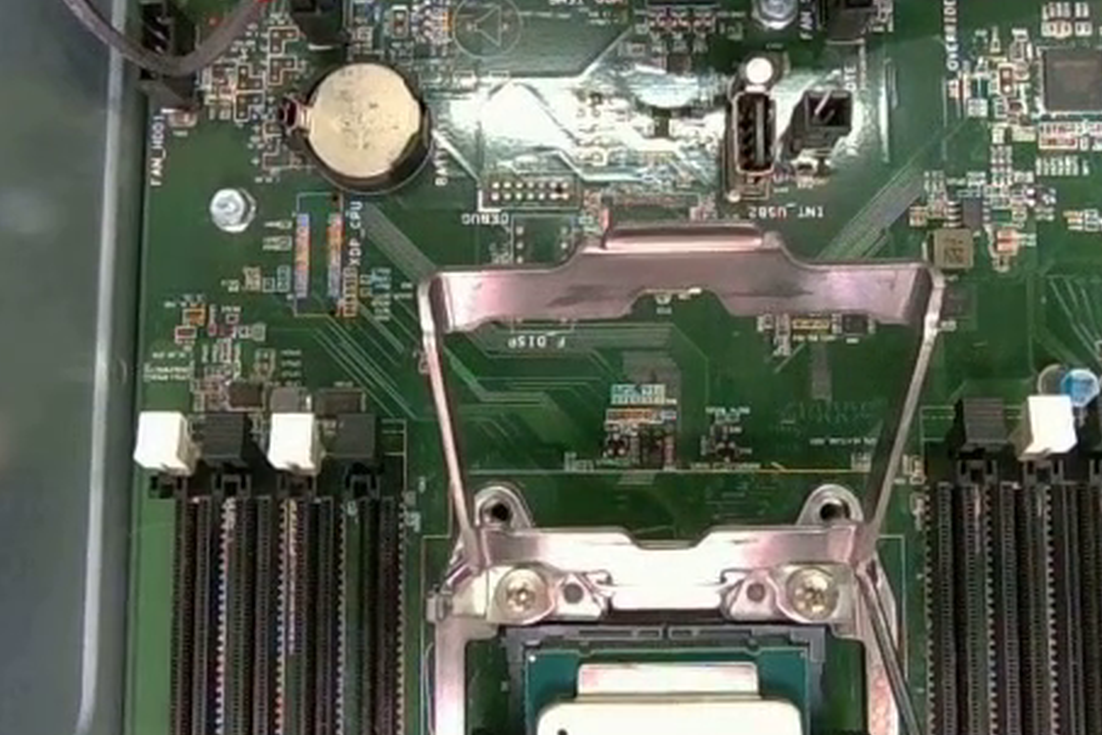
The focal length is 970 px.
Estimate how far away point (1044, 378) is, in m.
0.161
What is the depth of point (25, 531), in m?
0.139
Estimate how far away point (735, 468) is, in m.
0.161
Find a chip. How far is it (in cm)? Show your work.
Pixel: (1076, 74)
Endpoints: (1076, 47), (1076, 113)
Apparent size = 113 - 47 = 66 px
True size ≈ 1.2 cm
Distance = focal length × true size / apparent size = 970 × 1.2 / 66 = 17.6 cm
